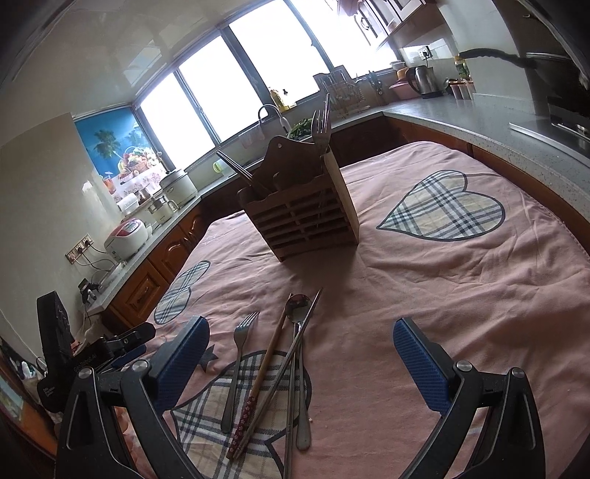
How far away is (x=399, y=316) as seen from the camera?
198 mm

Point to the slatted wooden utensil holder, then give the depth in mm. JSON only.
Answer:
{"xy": [306, 217], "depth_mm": 327}

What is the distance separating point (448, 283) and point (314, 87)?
2.082m

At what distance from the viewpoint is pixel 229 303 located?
360 millimetres

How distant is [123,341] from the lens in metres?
0.149

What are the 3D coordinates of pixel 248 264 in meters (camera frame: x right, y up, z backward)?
(-0.101, -0.023, -0.438)

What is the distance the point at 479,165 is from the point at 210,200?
1682 millimetres

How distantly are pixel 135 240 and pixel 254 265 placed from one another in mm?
1201

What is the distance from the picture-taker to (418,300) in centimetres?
20.0

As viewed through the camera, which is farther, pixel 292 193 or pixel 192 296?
pixel 192 296

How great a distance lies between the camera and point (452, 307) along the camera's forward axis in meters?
0.168

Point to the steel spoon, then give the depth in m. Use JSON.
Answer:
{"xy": [299, 368], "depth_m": 0.209}

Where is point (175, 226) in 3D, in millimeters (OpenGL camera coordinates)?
(-813, 173, -1325)

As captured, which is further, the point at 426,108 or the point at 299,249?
the point at 426,108

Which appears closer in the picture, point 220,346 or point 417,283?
point 417,283

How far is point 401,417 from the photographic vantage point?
127mm

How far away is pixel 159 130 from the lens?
197.8 cm

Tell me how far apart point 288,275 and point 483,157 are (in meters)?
0.473

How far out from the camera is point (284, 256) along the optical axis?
38.5cm
